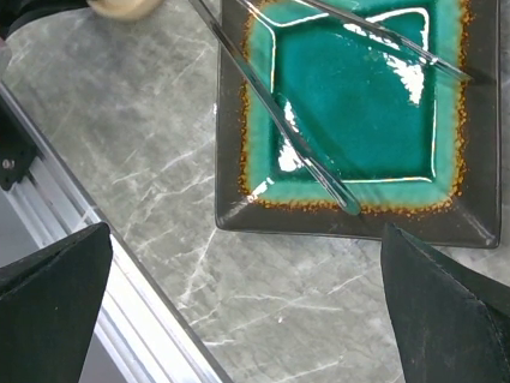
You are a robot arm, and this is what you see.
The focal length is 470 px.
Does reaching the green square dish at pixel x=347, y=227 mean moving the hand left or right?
Right
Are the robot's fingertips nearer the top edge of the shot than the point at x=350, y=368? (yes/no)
Yes
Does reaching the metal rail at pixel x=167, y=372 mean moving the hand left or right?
Left
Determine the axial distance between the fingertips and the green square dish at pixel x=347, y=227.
0.104 m
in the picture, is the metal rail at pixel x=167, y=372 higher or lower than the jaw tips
Lower
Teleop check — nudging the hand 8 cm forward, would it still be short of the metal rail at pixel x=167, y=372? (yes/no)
No
